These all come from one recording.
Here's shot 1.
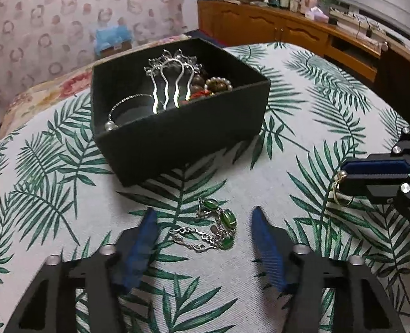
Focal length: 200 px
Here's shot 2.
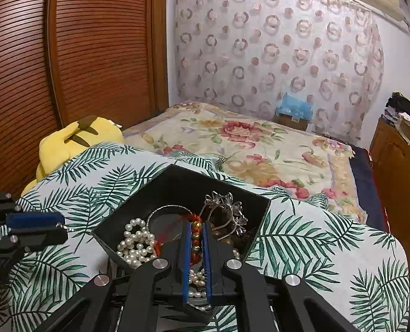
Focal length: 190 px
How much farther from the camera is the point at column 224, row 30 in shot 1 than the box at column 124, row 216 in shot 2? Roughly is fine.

1398 mm.

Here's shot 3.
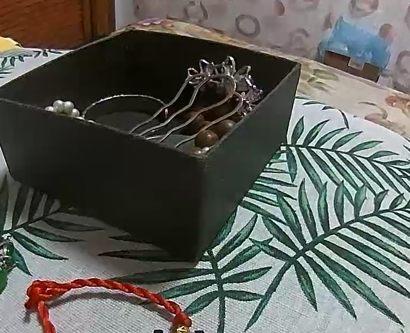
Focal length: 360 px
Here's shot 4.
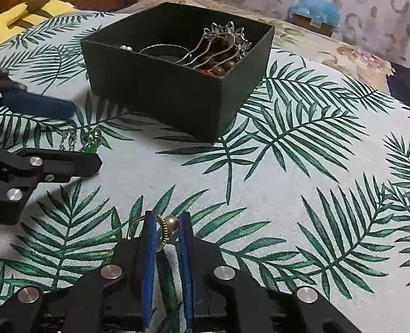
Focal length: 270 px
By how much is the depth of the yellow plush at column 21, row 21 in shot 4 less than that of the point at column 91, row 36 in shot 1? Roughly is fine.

827 mm.

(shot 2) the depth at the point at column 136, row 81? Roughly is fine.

1081 mm.

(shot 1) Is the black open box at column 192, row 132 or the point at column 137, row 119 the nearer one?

The point at column 137, row 119.

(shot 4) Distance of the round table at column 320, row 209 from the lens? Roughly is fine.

167 mm.

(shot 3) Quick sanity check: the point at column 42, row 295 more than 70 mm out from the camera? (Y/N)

Y.

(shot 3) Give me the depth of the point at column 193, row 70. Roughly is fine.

238 mm.

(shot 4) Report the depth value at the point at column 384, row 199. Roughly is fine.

176 mm.

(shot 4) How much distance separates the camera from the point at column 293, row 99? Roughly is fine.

242 mm.

